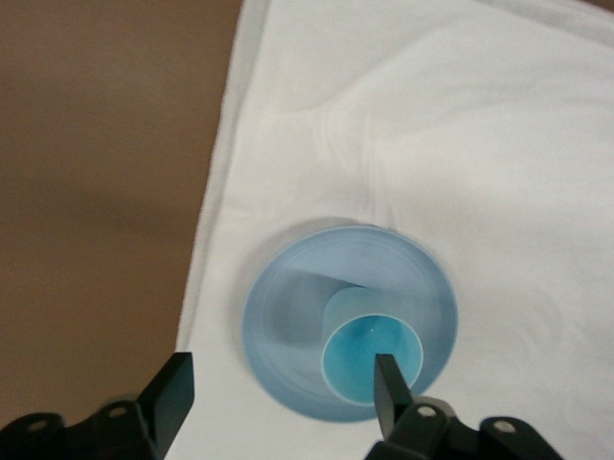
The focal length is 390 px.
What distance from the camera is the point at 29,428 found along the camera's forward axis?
9.8 centimetres

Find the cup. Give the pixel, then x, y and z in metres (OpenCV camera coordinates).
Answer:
[364, 353], at (0.052, 0.112, 0.347)

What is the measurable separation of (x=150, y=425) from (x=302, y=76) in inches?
11.01

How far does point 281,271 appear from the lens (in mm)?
351

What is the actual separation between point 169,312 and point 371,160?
23.2 cm

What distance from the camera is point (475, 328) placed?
0.380 m

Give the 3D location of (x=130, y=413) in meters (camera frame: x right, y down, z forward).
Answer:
(-0.050, 0.052, 0.108)

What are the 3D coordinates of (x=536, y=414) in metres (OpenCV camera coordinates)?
(0.246, 0.198, 0.407)

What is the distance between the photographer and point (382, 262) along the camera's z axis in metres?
0.354

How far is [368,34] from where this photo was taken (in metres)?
0.315

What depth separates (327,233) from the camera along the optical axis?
0.346m

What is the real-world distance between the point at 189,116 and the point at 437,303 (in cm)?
27.6

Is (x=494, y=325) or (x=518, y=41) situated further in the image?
(x=494, y=325)

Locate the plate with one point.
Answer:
[284, 322]

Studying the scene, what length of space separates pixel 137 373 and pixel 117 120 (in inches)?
9.41

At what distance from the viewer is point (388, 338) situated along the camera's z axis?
34.8cm

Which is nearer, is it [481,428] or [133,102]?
[481,428]

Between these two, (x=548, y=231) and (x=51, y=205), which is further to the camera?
(x=548, y=231)

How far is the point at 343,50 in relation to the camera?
0.316m
